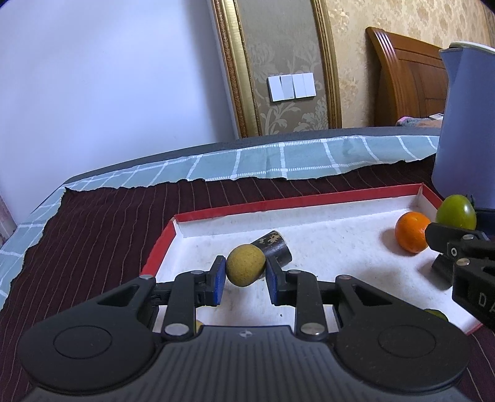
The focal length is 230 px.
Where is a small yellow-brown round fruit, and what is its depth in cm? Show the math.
Pixel: (246, 260)
Endpoints: (229, 280), (260, 249)
Apparent size = √((260 - 229)² + (280 - 249)²) = 44 px
Physical size ≈ 2.8 cm
Distance = focal length × physical size / apparent size = 230 × 2.8 / 44 = 14.6 cm
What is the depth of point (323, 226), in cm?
24.9
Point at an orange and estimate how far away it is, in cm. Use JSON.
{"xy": [411, 225], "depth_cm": 18.2}
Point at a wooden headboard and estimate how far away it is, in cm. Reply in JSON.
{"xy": [413, 84], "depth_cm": 72.5}
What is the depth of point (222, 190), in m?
0.36
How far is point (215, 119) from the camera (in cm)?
81.6
